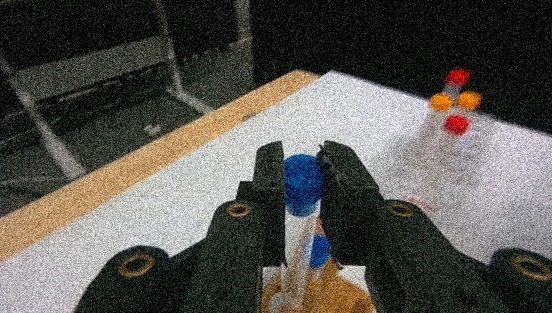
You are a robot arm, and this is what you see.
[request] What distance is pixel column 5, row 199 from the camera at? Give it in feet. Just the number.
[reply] 3.9
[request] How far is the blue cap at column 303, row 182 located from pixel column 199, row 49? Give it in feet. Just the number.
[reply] 8.2
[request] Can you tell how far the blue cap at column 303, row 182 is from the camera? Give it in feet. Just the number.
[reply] 0.3
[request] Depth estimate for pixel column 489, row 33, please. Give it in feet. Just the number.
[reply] 2.6
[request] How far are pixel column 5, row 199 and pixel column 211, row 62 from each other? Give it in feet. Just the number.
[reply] 5.3
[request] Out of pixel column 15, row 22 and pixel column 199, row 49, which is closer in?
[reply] pixel column 15, row 22
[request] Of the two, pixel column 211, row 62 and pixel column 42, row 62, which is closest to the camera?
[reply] pixel column 42, row 62
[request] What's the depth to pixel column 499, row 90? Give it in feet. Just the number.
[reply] 2.7
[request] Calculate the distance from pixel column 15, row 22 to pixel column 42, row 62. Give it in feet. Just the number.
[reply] 0.7
